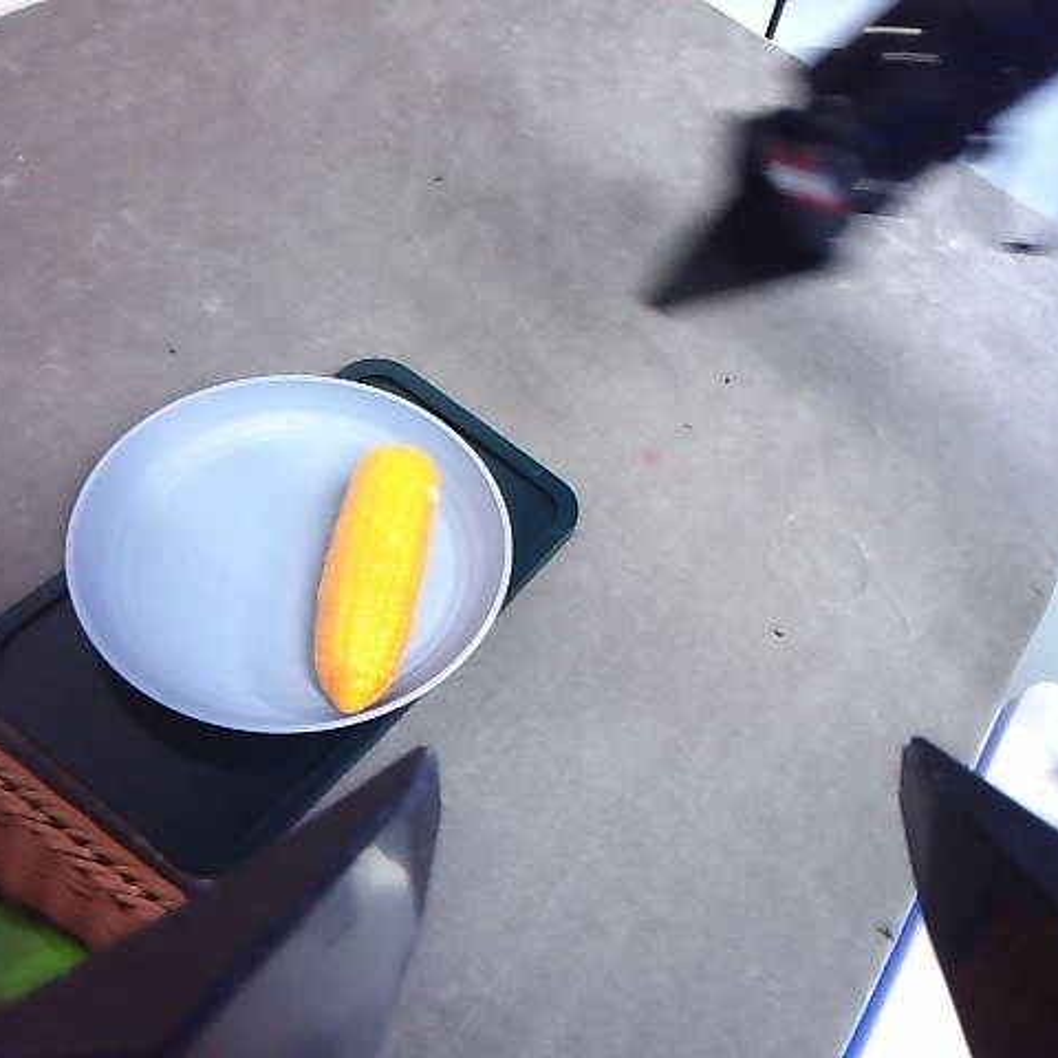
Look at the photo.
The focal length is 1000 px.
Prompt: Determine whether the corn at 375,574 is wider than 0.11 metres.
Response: no

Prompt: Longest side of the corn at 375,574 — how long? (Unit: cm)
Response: 13.9

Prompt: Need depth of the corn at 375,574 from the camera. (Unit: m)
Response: 0.481

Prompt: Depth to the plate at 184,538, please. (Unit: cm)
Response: 50.4

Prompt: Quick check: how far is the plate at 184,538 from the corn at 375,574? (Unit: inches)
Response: 4.2

